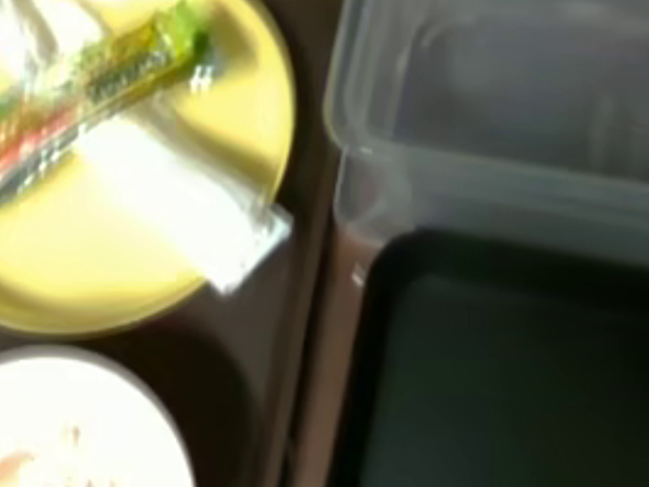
3D distance between the black tray located at column 579, row 444 and the snack wrapper located at column 62, row 104	25.3 centimeters.
dist the crumpled white paper located at column 192, row 211 to the yellow plate located at column 15, row 265	9.2 centimeters.
3D distance between pixel column 339, row 368 and pixel column 410, row 258	5.4 centimeters.
true distance pixel column 15, row 106 to pixel column 461, row 62	19.9 centimeters.
depth of the yellow plate located at column 15, row 265	35.7 centimeters.
